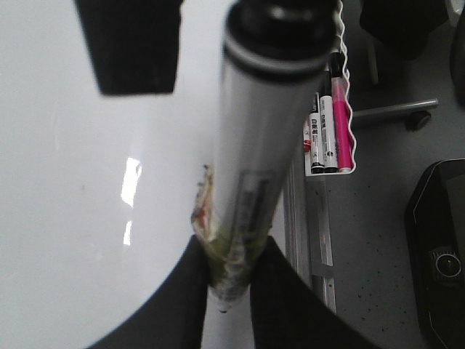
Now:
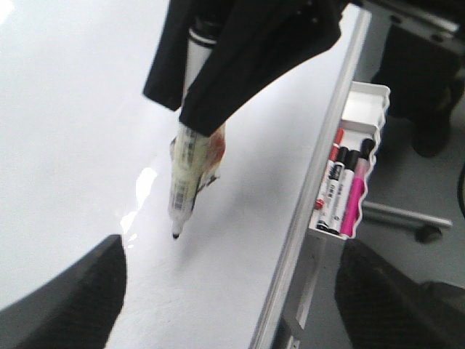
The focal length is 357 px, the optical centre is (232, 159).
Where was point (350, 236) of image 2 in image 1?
[351, 168]
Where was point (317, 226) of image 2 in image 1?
[313, 170]
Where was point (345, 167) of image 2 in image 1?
[320, 95]
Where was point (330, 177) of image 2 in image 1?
[308, 112]
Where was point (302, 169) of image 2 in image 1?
hidden
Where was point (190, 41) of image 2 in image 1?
moved
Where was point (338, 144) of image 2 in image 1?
hidden
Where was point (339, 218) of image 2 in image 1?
[333, 152]
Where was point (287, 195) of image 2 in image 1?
hidden
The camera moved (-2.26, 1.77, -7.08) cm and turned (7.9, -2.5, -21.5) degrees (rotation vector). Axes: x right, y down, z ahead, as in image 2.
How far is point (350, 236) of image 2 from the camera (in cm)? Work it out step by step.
In image 1: (351, 168)
Lens distortion: small
With the camera's turn undone = (351, 168) rotated by (-7.9, 2.5, 21.5) degrees = (350, 265)
Shift in y = 265 − 236 = 29 px
Pixels from centre = 265 − 159 = 106 px
Depth = (focal length × move down − pixels from centre × move ahead) ÷ shift = (357 × 1.77 − 106 × (-7.08)) ÷ 29 = (631.89 − (-750.48)) ÷ 29 = 1382.37 ÷ 29 = 47.7 cm
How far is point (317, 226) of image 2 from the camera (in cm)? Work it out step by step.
In image 1: (313, 170)
Lens distortion: small
With the camera's turn undone = (313, 170) rotated by (-7.9, 2.5, 21.5) degrees = (312, 252)
Shift in y = 252 − 226 = 26 px
Pixels from centre = 252 − 159 = 93 px
Depth = (focal length × move down − pixels from centre × move ahead) ÷ shift = (357 × 1.77 − 93 × (-7.08)) ÷ 26 = (631.89 − (-658.44)) ÷ 26 = 1290.33 ÷ 26 = 49.6 cm
